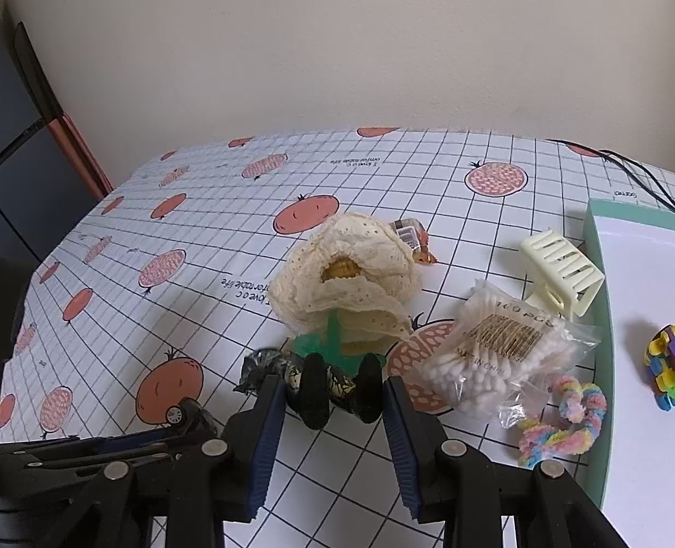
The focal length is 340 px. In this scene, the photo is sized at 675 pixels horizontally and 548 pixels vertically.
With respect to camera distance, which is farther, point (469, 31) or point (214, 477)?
point (469, 31)

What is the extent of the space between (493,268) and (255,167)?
1.257 ft

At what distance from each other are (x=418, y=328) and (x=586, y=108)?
40.1 centimetres

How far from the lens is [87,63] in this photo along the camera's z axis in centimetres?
75.4

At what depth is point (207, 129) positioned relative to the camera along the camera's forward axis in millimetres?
744

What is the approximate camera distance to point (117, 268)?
40.4 cm

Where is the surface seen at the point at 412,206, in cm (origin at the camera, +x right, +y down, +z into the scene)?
(6.9, -6.3, 30.2)

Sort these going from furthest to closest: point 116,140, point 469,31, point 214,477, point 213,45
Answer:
point 116,140
point 213,45
point 469,31
point 214,477

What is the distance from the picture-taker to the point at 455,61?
14.97 inches

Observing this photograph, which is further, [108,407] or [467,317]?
[108,407]

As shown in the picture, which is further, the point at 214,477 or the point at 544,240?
the point at 544,240

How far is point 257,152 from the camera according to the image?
0.526 m

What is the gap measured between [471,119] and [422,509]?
1.647ft

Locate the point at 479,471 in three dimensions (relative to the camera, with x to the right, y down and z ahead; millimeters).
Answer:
(34, 46, 64)

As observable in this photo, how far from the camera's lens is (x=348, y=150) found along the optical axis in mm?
427

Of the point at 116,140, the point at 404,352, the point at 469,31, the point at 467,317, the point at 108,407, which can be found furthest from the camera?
the point at 116,140

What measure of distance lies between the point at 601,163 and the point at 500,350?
307 millimetres

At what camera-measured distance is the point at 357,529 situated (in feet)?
0.434

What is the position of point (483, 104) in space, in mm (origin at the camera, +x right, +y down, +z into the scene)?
(209, -247, 407)

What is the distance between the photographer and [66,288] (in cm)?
43.2

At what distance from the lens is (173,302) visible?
303 millimetres

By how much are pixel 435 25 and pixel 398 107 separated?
0.509ft

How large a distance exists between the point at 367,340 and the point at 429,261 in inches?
3.65
